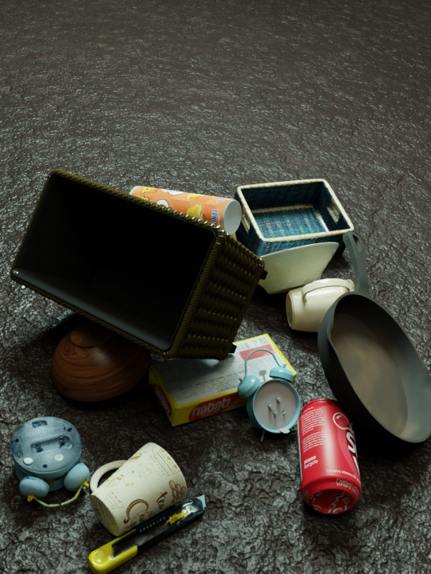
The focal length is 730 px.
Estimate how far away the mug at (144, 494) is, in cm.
90.9
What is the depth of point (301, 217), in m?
1.317
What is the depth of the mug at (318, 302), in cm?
117.1
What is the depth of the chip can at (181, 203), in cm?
132.9
